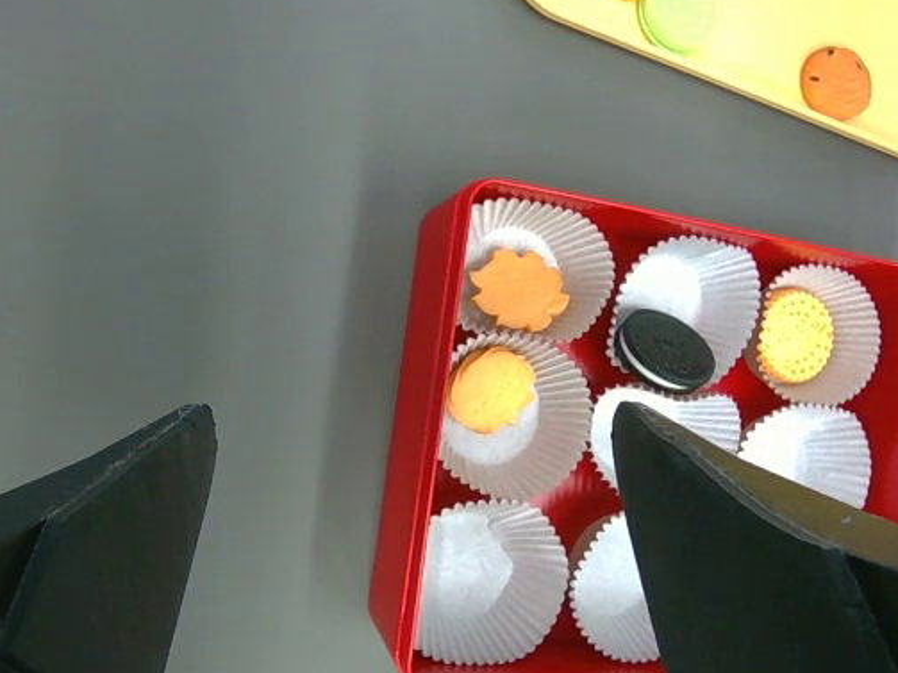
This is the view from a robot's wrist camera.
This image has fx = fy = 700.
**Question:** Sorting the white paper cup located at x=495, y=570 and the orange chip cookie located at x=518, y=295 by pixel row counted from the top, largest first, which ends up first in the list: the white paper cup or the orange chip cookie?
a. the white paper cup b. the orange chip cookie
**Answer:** a

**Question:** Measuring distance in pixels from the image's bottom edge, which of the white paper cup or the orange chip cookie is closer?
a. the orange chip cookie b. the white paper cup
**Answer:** b

